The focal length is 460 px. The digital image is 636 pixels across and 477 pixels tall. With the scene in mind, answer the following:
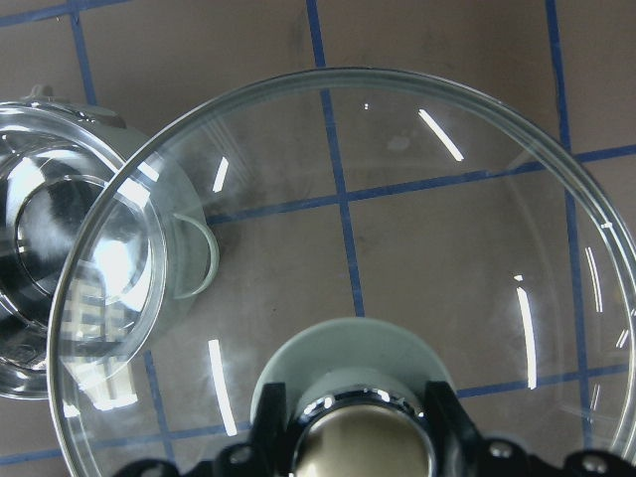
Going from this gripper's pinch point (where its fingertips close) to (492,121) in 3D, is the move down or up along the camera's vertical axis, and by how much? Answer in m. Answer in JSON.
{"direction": "up", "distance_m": 0.106}

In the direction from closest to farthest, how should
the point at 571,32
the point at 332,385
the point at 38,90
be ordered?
the point at 332,385 < the point at 38,90 < the point at 571,32

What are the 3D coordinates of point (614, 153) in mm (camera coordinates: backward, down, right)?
(-475, -85, 302)

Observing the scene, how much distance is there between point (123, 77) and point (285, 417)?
442 mm

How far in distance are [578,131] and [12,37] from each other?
1.948 feet

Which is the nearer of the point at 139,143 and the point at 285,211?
the point at 139,143

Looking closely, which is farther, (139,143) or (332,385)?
(139,143)

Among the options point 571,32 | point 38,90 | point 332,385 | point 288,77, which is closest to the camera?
point 332,385

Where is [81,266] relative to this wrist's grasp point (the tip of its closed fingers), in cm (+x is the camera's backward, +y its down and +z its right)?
(-2.6, -4.7, -10.9)

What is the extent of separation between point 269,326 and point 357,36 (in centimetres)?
31.8

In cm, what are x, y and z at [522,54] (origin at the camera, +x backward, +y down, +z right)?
(-46.4, -18.4, 20.1)

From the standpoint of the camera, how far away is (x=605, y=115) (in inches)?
18.54

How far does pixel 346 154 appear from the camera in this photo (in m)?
0.467

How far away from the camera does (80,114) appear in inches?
14.82

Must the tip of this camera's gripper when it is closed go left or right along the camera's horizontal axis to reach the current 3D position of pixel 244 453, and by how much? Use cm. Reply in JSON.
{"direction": "left", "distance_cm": 3.0}

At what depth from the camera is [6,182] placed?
17.00 inches

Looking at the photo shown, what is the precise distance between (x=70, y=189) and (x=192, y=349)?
20.2cm

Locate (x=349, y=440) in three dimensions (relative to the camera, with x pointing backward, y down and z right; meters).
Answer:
(-0.126, 0.056, 0.007)

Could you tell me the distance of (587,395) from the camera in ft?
1.662

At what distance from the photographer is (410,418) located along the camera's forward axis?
0.130 meters

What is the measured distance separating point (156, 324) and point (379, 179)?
0.258m

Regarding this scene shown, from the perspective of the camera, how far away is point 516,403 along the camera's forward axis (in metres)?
0.511

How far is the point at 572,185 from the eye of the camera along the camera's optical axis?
183 millimetres

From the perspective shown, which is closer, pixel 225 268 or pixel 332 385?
pixel 332 385

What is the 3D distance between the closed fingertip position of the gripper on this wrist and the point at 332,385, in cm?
2.7

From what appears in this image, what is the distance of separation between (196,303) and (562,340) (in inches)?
15.67

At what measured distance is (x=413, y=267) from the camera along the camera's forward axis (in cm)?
49.4
